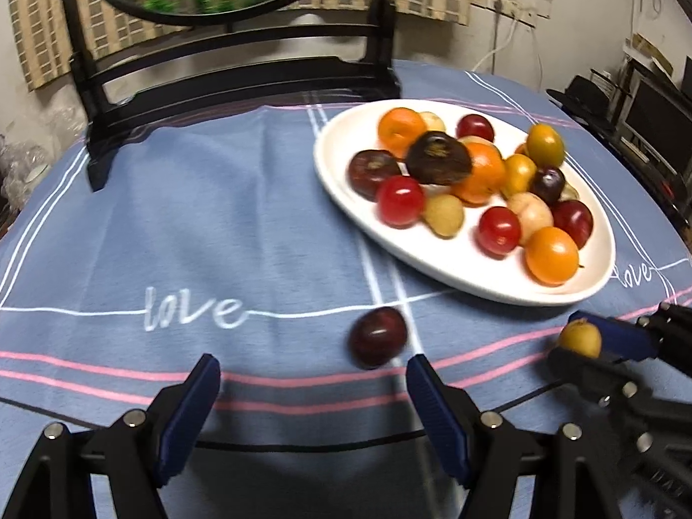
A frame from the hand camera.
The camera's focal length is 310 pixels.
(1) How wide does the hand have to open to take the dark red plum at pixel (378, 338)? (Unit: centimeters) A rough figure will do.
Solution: 3 cm
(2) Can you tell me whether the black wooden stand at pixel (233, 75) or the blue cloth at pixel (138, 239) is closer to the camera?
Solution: It's the blue cloth.
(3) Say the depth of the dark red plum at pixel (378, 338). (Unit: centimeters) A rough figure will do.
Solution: 13 cm or so.
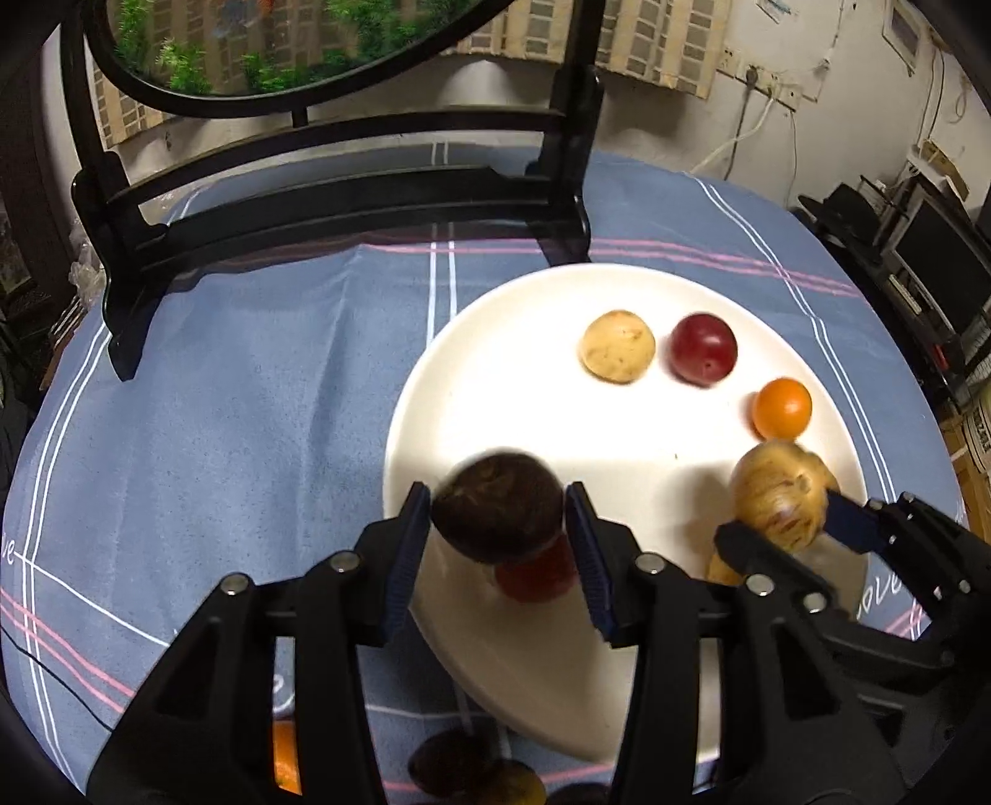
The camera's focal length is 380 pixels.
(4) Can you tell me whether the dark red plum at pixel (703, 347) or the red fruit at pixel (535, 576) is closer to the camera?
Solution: It's the red fruit.
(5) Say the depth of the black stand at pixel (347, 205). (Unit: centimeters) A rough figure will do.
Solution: 22 cm or so.
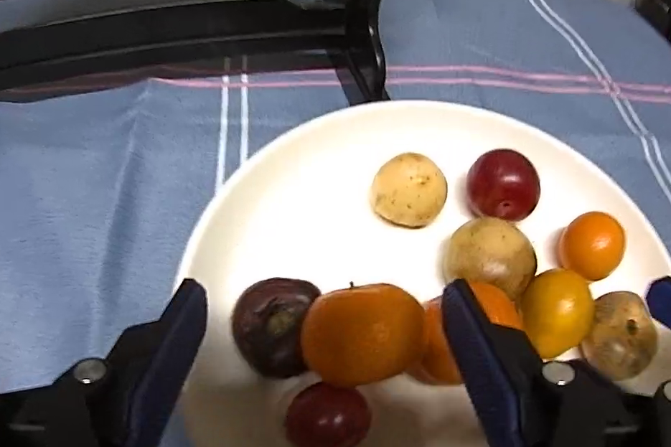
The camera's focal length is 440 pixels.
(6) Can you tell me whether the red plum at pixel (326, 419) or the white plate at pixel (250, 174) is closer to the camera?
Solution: It's the red plum.
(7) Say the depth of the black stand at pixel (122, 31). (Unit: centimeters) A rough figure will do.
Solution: 25 cm or so.
